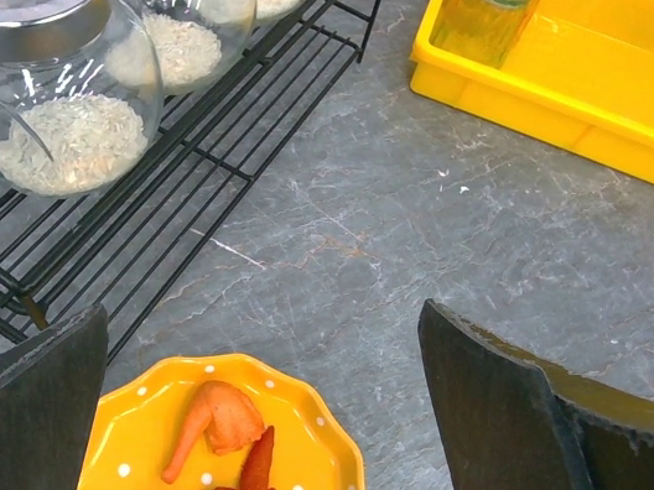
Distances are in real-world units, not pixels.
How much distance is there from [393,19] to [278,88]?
0.188 metres

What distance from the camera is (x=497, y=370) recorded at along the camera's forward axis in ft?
0.342

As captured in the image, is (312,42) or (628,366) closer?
(628,366)

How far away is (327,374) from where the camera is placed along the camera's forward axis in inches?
15.49

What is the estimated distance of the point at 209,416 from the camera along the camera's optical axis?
13.03 inches

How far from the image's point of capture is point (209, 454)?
1.108 feet

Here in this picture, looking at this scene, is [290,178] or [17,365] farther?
[290,178]

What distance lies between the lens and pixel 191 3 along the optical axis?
10.13 inches

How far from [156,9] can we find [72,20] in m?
0.074

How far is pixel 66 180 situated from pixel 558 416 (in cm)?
21.4

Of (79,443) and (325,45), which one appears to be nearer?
(79,443)

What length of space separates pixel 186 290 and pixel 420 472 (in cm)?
21.3

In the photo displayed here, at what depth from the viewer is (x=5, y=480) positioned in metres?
0.085

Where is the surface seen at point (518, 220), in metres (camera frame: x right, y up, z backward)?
(0.173, 0.022, -0.509)

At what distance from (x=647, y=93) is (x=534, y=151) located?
0.636 ft

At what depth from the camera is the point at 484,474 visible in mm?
110

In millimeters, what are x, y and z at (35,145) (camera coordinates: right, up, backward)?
(-121, 41, -209)

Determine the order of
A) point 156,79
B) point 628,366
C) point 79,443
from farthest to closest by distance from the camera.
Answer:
point 628,366 > point 156,79 > point 79,443

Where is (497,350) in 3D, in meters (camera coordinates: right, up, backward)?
(0.033, -0.021, -0.108)

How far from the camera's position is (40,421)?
0.098 m

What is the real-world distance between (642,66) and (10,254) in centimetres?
71.0

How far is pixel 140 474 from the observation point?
0.322m

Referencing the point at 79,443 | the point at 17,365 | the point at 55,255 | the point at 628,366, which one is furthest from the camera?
the point at 628,366
